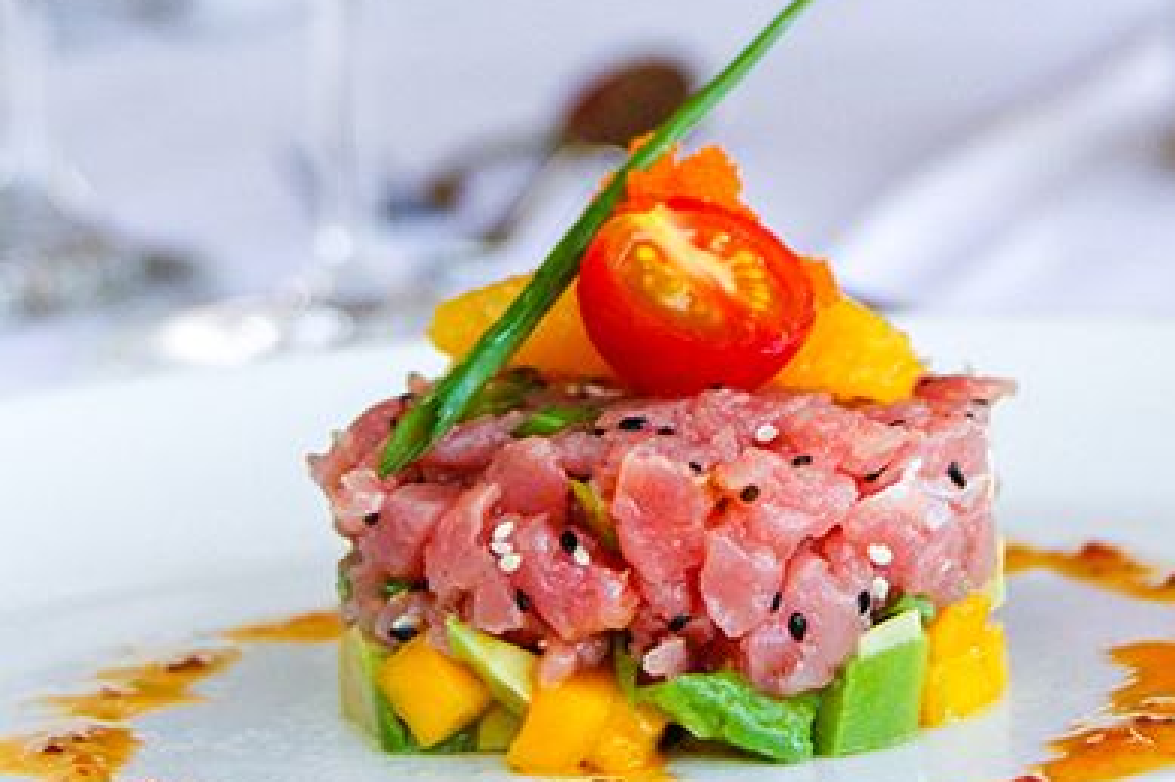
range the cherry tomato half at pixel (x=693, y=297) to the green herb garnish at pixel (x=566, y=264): 0.017 meters
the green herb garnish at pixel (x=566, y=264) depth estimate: 0.665 meters
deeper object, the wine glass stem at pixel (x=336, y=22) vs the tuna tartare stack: The wine glass stem
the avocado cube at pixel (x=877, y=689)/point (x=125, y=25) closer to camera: The avocado cube at pixel (x=877, y=689)
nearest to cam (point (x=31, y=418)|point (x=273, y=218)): Point (x=31, y=418)
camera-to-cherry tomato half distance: 0.655 meters
